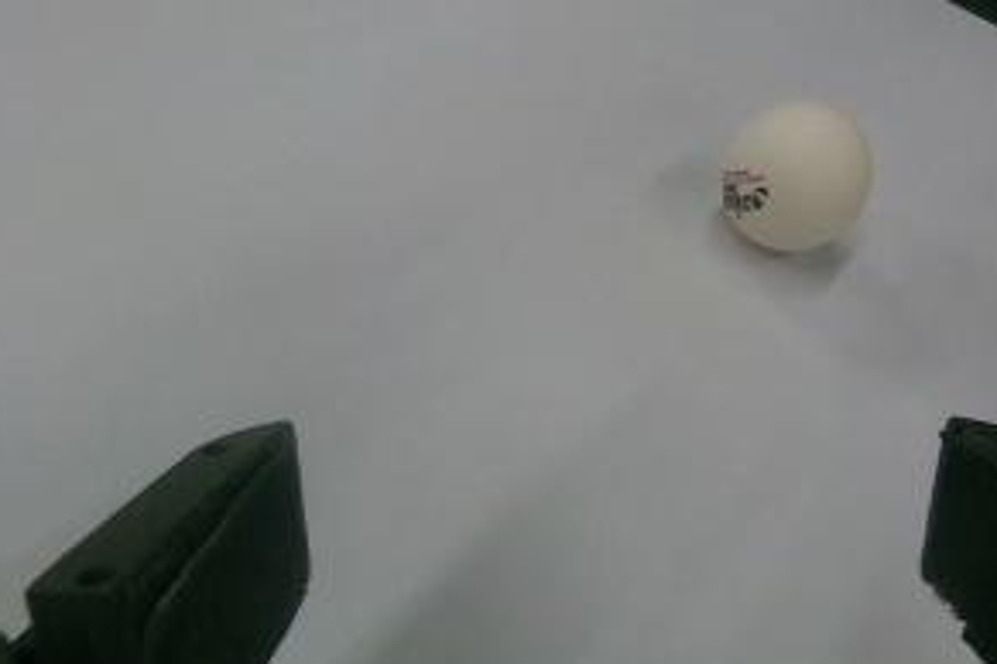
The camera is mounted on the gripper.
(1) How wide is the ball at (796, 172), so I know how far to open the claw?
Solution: The breadth of the ball at (796, 172) is about 3.9 cm.
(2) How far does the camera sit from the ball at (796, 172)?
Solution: Measured from the camera, the ball at (796, 172) is 19.0 cm away.
